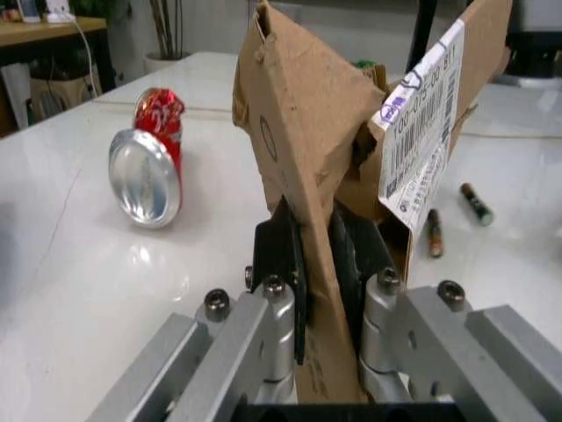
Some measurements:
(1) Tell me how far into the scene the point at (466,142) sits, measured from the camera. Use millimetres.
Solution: 364 millimetres
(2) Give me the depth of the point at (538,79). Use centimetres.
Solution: 67.9 centimetres
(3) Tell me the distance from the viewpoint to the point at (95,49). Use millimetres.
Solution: 1343 millimetres
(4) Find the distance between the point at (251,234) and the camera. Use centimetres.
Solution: 21.3 centimetres
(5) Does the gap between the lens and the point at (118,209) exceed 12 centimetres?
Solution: yes
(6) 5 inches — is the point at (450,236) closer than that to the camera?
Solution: no
